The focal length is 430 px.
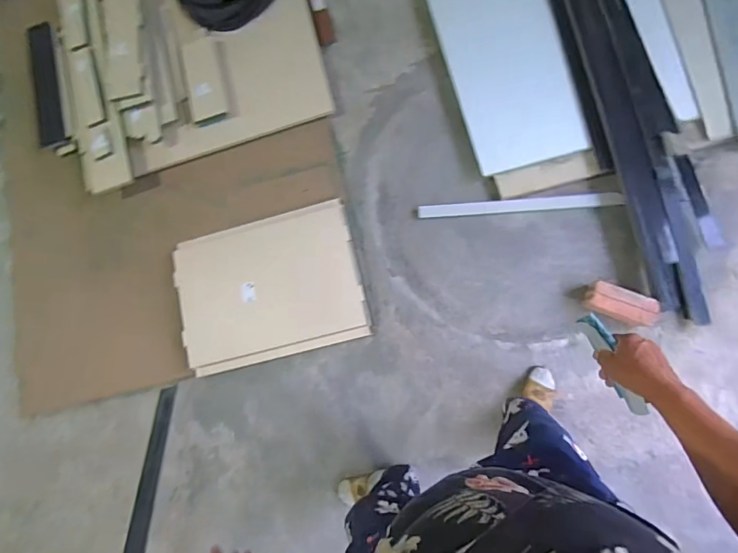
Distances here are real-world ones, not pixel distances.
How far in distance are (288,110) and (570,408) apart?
1205 millimetres

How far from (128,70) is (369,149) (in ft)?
2.435

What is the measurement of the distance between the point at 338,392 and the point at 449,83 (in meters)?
0.983

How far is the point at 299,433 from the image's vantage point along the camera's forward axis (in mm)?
1256

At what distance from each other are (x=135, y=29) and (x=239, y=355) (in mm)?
1017

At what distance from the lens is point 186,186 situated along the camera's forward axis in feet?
4.373

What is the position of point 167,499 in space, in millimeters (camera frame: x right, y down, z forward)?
(-575, 637, 1218)

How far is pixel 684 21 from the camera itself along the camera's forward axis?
1.172 m

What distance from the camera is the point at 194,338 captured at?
49.14 inches

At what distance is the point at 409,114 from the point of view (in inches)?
52.17

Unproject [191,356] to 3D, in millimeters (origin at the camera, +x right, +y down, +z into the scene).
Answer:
(-516, 233, 1241)

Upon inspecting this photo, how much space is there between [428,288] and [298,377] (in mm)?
468

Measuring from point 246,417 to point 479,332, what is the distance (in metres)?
0.735

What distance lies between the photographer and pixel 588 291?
1158mm

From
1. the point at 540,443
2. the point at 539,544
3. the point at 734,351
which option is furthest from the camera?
the point at 734,351

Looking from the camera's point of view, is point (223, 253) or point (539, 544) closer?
point (539, 544)

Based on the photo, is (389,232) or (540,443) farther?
(389,232)

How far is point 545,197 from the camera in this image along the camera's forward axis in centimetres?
124.2

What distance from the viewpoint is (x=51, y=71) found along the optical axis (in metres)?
1.354

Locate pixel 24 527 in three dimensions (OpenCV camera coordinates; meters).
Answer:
(-0.938, 0.683, 1.162)

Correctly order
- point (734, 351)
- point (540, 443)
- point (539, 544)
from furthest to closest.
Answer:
point (734, 351) → point (540, 443) → point (539, 544)

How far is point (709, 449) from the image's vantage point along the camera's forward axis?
399 mm

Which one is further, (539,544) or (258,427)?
(258,427)
